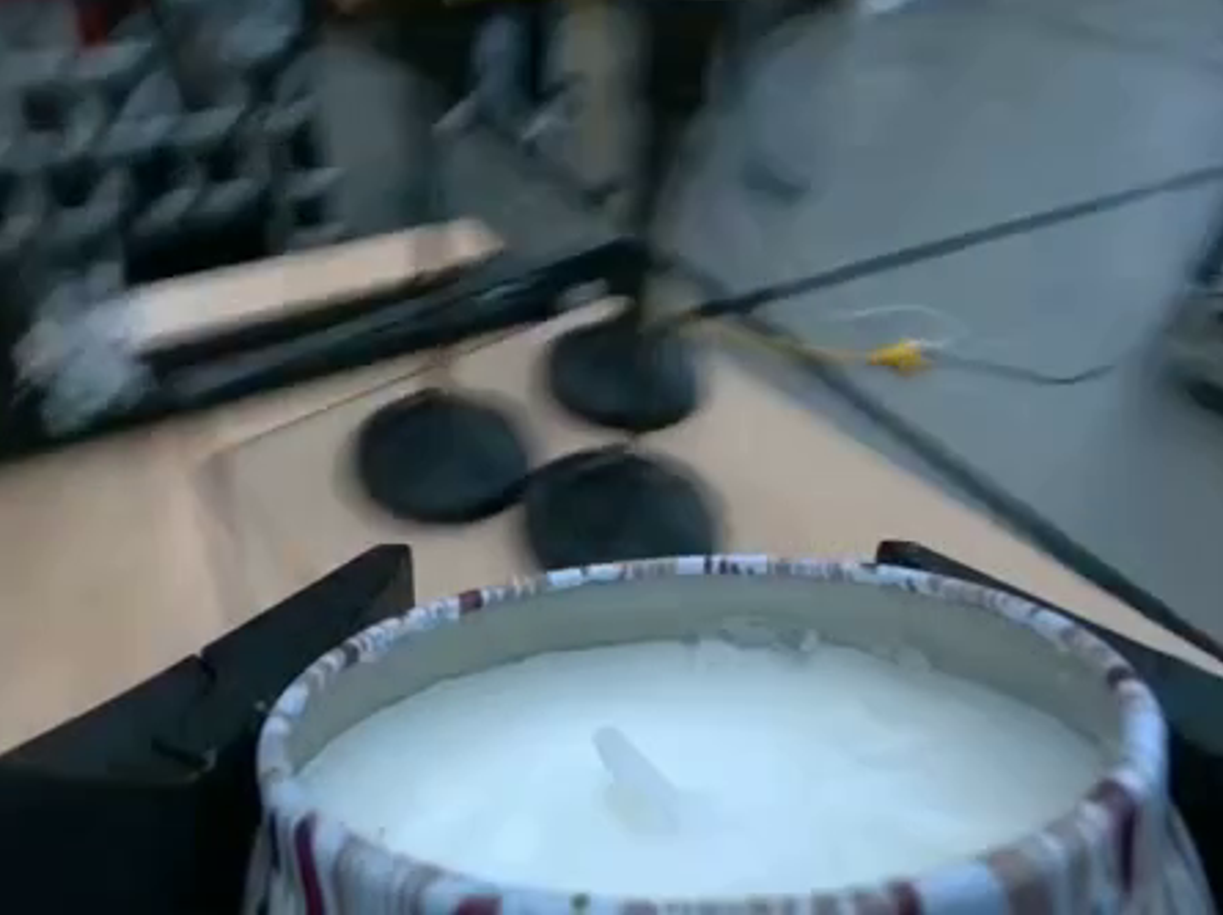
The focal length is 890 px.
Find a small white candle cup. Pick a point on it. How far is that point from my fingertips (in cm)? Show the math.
Where the fingertips would meet: at (637, 577), depth ~ 10.9 cm
Small white candle cup: at (776, 594), depth ~ 8.8 cm
Forward = object depth - fingertip depth = 8.8 - 10.9 = -2.1 cm
Right of the fingertips ~ 1.2 cm
Down from the fingertips ~ -0.2 cm
Total distance = sqrt(forward**2 + right**2 + down**2) = sqrt((-2.1)**2 + 1.2**2 + (-0.2)**2) = 2.4 cm
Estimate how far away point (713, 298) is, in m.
2.46
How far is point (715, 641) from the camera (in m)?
0.09
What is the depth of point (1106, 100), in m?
3.86
